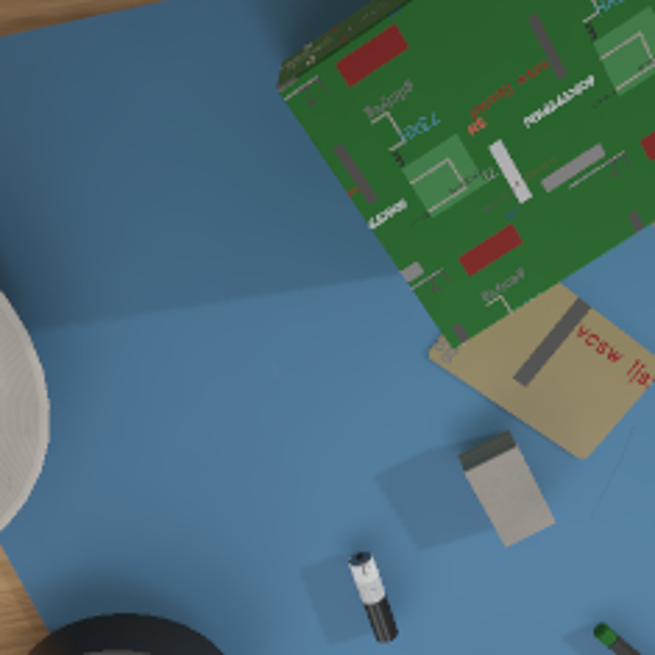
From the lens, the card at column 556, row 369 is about 13.9 in away.
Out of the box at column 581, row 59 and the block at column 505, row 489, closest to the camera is the box.
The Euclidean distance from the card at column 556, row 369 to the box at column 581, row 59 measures 5.8 in.
